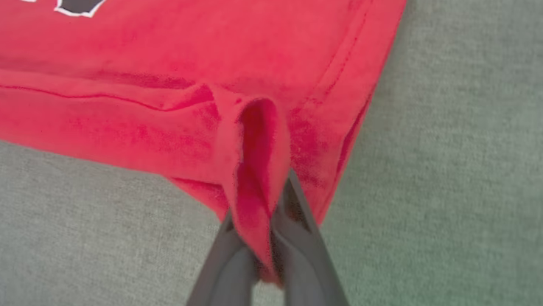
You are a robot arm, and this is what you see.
Q: Tell me the distance from the viewpoint to the spot at pixel (76, 167). Roughly is fine.
A: Roughly 19 centimetres.
Q: Find the depth of the spot at pixel (12, 146). Roughly is fine.
A: The depth is 21 centimetres.
Q: What is the distance between the camera and the spot at pixel (345, 114)? Roughly is fine.
A: I'd estimate 15 centimetres.
Q: Say which is more distant from the camera: the spot at pixel (446, 20) or the spot at pixel (146, 11).
A: The spot at pixel (146, 11).
Q: Less than 30 centimetres from the camera: is that where the spot at pixel (48, 127) is? Answer yes or no.
A: Yes
